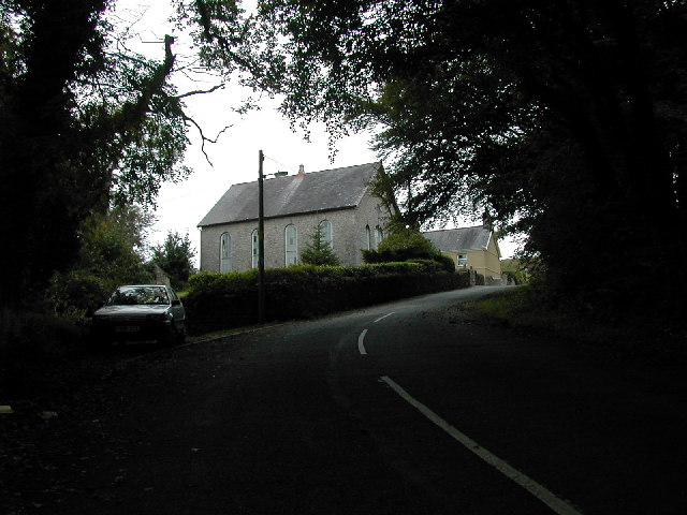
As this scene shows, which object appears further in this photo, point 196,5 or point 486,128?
point 486,128

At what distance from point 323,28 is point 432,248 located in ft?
114

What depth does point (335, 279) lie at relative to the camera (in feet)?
86.1

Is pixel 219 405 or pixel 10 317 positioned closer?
pixel 219 405

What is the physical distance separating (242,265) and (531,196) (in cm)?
3238

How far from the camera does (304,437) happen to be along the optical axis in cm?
507

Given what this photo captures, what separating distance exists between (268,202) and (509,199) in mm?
29562

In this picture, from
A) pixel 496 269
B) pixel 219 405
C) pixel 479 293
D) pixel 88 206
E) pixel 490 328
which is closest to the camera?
pixel 219 405

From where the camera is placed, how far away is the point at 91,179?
31.1 ft

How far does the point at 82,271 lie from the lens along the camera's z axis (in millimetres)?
21016

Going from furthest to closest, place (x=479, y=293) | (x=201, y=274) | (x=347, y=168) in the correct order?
(x=347, y=168), (x=479, y=293), (x=201, y=274)

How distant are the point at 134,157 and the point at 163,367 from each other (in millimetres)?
4242

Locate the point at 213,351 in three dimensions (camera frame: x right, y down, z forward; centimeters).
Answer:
(-304, 219, 1239)

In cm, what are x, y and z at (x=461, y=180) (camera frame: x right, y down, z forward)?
(520, -340, 2355)

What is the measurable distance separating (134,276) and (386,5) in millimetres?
22766

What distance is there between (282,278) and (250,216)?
24610 millimetres

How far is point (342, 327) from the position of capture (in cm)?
1639

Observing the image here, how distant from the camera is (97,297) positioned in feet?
65.9

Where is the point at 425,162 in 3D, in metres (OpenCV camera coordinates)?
(3.32, -3.84, 21.50)

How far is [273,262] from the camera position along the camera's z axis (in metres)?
44.9

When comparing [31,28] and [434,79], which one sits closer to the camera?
[31,28]

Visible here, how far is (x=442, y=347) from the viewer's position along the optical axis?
11.0m

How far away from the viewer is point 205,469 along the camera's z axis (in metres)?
4.31
